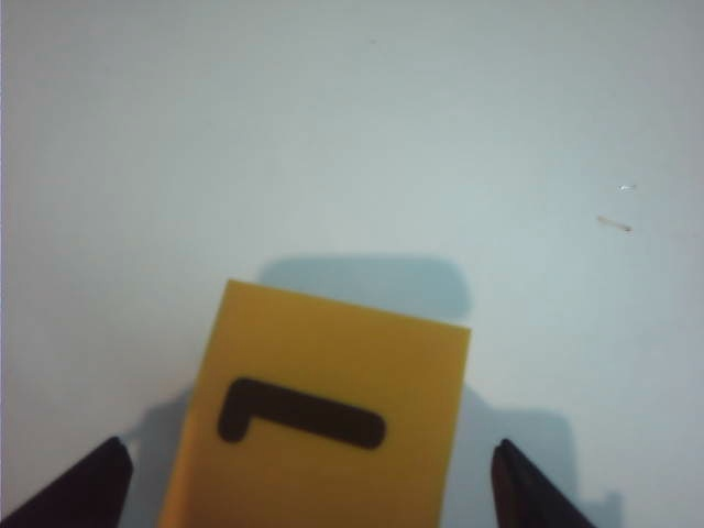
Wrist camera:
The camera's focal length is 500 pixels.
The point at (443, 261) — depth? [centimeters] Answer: ~20.3 cm
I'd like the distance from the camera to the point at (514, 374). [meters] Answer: ~0.189 m
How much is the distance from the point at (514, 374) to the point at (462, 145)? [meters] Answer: ~0.098 m
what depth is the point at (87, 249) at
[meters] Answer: ~0.216 m
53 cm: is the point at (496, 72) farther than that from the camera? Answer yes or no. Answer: No
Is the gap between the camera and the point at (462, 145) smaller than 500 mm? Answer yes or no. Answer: Yes
